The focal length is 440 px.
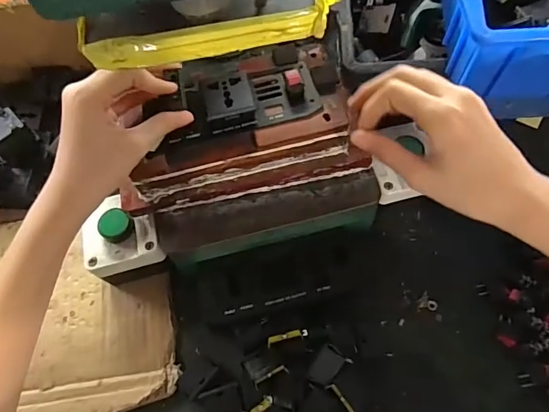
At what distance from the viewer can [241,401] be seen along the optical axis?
366 mm

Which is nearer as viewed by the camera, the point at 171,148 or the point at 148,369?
the point at 171,148

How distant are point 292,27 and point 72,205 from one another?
0.189m

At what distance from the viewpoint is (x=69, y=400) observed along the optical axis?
1.254 ft

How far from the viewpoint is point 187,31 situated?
10.54 inches

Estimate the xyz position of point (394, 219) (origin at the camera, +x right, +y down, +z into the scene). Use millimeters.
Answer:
(119, 14, 439)

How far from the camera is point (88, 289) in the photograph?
1.394 ft

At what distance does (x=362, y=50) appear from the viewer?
47.2cm

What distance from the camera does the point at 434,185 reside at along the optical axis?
0.283 metres

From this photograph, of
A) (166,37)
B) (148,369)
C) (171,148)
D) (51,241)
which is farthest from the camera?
(148,369)

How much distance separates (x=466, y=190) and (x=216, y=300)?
0.731 feet

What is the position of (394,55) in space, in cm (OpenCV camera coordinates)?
(12.7, -15.9, 46.6)

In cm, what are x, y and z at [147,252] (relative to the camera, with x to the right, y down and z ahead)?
(-11.1, 4.0, 38.6)

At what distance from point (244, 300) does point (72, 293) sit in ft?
0.567

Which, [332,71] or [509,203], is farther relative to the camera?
[332,71]

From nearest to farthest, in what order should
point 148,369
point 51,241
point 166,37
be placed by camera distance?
1. point 166,37
2. point 51,241
3. point 148,369

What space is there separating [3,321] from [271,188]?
219 mm

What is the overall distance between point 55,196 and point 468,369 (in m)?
0.355

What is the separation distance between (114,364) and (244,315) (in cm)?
12.8

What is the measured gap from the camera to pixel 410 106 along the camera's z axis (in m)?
0.279

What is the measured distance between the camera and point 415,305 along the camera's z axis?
404 mm

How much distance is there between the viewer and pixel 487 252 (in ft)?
1.344

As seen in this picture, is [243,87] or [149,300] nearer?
[243,87]
